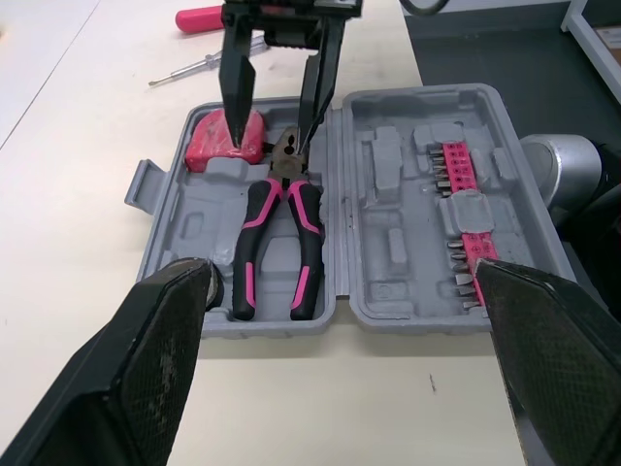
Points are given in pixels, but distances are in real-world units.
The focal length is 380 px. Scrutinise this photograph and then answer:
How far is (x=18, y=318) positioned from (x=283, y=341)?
169 millimetres

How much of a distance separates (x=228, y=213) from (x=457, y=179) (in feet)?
0.495

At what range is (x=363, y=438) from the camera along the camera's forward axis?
179 millimetres

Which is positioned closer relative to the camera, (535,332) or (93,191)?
(535,332)

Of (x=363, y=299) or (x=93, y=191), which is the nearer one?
(x=363, y=299)

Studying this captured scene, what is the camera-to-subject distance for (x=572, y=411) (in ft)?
0.212

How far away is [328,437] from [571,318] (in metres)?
0.147

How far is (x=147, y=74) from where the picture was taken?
38.5 cm

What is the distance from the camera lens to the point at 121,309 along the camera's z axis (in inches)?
2.70

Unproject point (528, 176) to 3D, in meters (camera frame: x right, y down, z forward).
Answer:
(0.136, -0.037, 0.240)

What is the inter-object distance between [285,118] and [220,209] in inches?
3.88

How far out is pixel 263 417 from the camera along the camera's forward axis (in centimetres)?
18.8

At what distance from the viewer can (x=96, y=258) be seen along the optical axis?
254 mm

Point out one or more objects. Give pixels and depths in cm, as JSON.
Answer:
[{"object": "red tape measure", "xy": [210, 141], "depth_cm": 28.8}]

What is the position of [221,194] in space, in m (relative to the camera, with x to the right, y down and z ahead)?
(-0.064, -0.028, 0.269)

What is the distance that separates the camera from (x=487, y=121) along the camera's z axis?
0.280m

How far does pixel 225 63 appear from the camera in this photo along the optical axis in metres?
0.212

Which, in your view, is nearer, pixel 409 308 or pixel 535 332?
pixel 535 332
